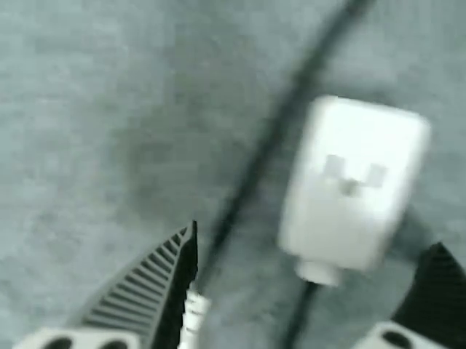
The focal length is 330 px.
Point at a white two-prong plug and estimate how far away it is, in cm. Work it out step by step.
Location: (358, 163)
Edge pixels: (323, 284), (375, 104)
Size in the image = √((375 - 323)² + (284 - 104)²) = 187 px
True size ≈ 6.2 cm
Depth = focal length · true size / size in the image = 330 · 6.2 / 187 = 10.9 cm
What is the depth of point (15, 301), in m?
0.154
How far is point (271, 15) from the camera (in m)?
0.119
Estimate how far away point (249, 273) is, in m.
0.129
